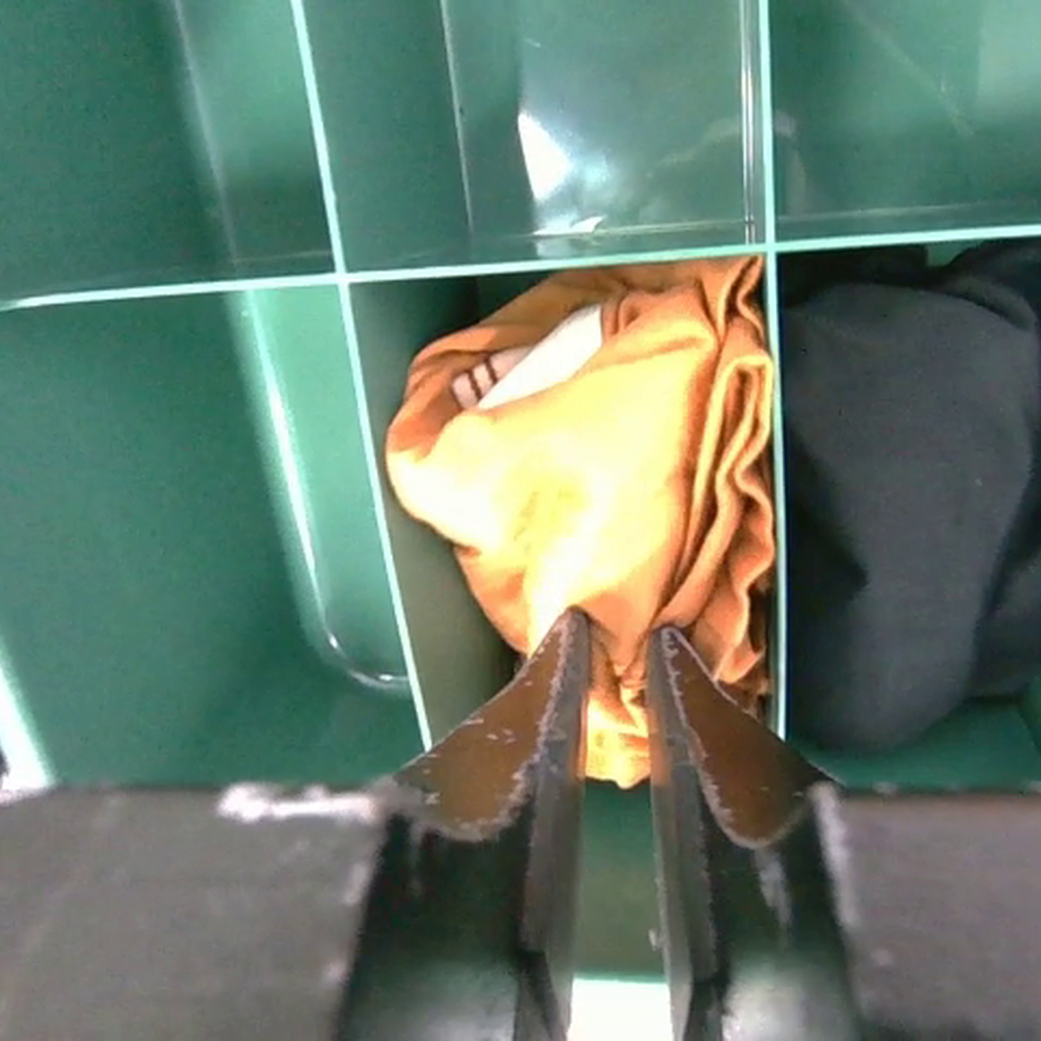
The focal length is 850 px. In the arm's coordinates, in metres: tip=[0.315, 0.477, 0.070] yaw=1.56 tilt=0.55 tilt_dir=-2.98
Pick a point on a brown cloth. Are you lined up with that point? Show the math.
Brown cloth: at (610, 493)
Spot straight below the gripper: (616, 640)
Offset right in the picture ≈ 0.002 m
Offset up in the picture ≈ 0.031 m
Picture right, in the arm's axes = (cos(yaw), sin(yaw)) = (cos(1.56), sin(1.56)) = (0.011, 1.000)
Picture up, in the arm's axes = (-sin(yaw), cos(yaw)) = (-1.000, 0.011)
Move = offset right × picture right + offset up × picture up = 0.002 × (0.011, 1.000) + 0.031 × (-1.000, 0.011) = (-0.031, 0.002) m
Goal = tip + move = (0.315, 0.477) + (-0.031, 0.002) = (0.284, 0.479) m
Length of the move = √((-0.031)² + 0.002²) = 0.031 m
Lined up (within 0.02 m)? 0.031 ≥ 0.02, so no
